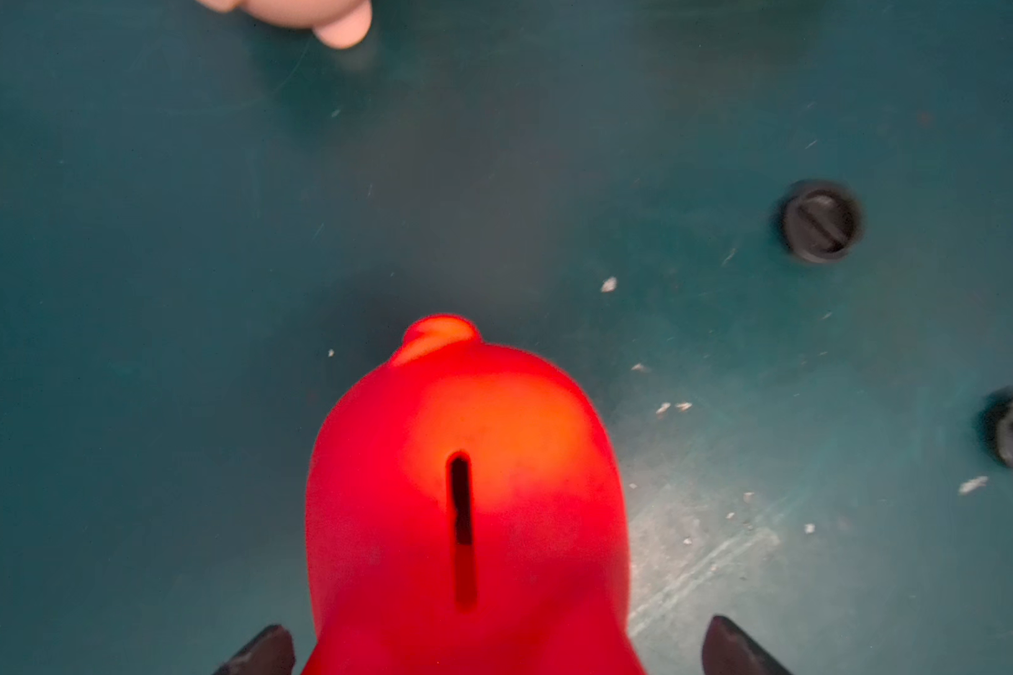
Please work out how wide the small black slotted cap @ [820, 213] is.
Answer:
It's about 3.7 centimeters across.
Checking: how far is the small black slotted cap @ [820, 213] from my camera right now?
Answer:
19.1 centimeters.
